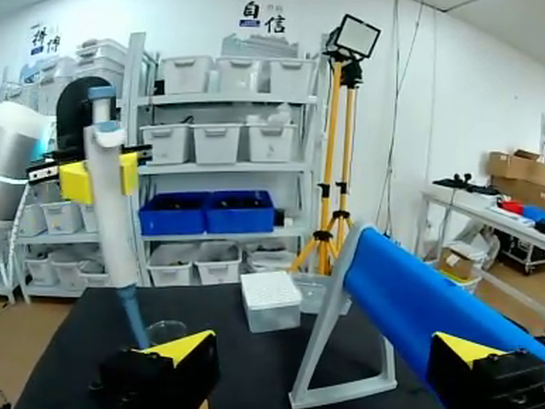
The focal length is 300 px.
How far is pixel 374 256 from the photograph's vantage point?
0.27 meters

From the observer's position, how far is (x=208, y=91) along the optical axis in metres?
1.83

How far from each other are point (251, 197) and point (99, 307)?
1.68 m

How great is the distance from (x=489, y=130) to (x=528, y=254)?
141.4cm

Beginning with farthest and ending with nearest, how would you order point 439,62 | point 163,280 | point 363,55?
point 439,62 → point 163,280 → point 363,55

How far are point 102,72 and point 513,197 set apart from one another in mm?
3691

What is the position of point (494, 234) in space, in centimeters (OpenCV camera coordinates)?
(231.5, 27.2, 249.5)

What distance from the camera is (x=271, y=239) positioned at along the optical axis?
2386mm

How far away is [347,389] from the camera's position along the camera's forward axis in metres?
0.36

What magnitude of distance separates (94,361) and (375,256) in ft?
1.67

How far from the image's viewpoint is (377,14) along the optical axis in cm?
217.4

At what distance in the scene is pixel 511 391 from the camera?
0.05 m

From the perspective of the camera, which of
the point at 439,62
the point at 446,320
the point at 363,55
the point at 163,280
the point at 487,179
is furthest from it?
the point at 487,179

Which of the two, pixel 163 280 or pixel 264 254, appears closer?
pixel 163 280

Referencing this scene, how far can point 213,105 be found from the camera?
2.06 metres

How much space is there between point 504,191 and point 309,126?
221.1 centimetres

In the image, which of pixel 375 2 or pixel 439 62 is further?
pixel 439 62

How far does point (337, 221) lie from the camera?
2070mm

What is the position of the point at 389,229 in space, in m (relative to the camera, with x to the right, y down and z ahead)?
(1.089, 0.229, 2.622)

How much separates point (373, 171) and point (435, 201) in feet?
1.99

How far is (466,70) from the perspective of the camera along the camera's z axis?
7.818 feet

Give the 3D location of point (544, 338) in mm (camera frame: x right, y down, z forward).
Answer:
(1348, 666, 915)
